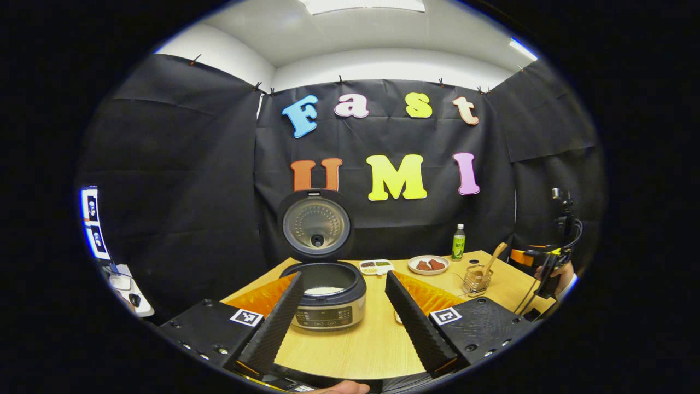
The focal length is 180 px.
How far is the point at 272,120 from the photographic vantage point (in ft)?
3.316

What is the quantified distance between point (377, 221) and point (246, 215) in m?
0.747

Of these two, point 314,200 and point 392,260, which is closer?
point 314,200

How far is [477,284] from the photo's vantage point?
34.9 cm

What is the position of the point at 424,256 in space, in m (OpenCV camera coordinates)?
(0.373, 0.325, 0.762)

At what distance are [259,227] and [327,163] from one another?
2.000 feet

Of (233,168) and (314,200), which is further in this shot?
(233,168)

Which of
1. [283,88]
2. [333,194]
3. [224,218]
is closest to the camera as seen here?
[333,194]

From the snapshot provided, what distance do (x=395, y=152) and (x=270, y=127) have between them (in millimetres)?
833

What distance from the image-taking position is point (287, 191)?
0.983 meters

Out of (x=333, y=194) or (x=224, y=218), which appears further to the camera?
(x=224, y=218)

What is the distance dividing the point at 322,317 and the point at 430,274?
1.648 feet

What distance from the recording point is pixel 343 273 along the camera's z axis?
1.449 feet

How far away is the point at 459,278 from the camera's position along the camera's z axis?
0.512 metres

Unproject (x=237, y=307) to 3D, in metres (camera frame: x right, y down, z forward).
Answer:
(-0.071, 0.079, 0.071)

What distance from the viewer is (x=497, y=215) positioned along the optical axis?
77.2 centimetres

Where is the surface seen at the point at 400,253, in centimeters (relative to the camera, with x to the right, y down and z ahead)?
(29.4, 35.0, 91.1)

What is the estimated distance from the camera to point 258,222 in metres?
0.958

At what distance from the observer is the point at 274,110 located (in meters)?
1.018

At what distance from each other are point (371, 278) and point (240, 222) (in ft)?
2.477

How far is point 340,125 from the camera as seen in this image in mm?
978

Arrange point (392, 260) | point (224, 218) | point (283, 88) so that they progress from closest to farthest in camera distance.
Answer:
point (224, 218) < point (392, 260) < point (283, 88)

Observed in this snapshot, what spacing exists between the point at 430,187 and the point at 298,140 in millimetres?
846
